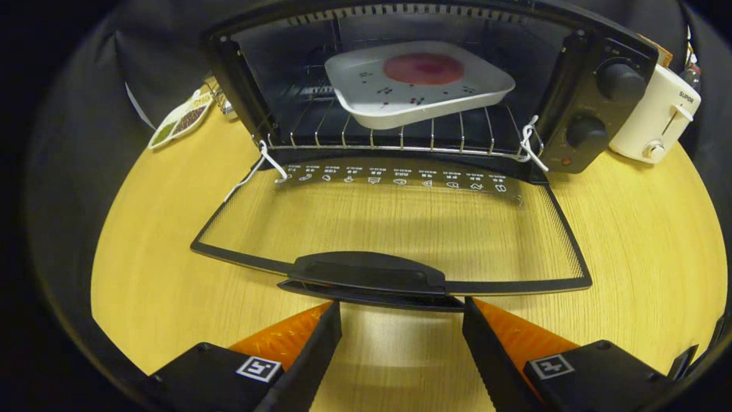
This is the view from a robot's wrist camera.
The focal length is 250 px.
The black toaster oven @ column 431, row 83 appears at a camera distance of 0.201 meters.
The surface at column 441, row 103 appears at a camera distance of 0.180 meters.
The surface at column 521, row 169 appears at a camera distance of 0.190 meters.
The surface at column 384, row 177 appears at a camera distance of 0.225 meters.
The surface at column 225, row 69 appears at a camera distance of 0.148 meters.
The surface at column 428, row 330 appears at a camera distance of 0.142 meters.
